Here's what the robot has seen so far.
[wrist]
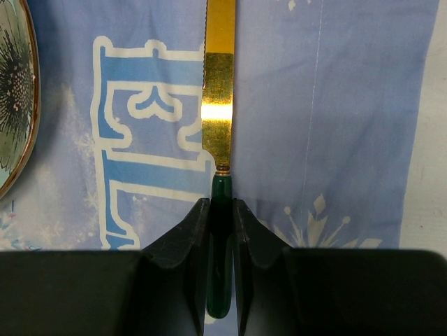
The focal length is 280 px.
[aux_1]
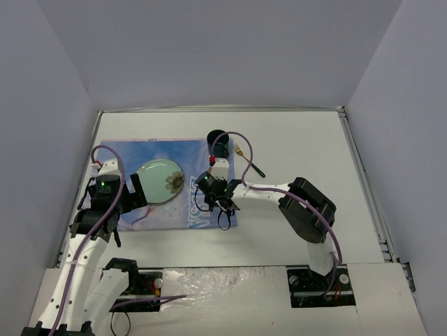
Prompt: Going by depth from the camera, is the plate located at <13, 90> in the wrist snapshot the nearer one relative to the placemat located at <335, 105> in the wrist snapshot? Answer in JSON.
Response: {"result": false}

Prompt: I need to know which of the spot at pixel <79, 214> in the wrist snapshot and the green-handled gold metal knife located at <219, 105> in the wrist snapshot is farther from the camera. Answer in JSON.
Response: {"result": "spot at pixel <79, 214> in the wrist snapshot"}

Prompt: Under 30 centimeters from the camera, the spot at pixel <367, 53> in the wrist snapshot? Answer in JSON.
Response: {"result": true}

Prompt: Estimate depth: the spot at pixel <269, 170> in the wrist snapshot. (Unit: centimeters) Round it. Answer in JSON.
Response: {"result_cm": 15}

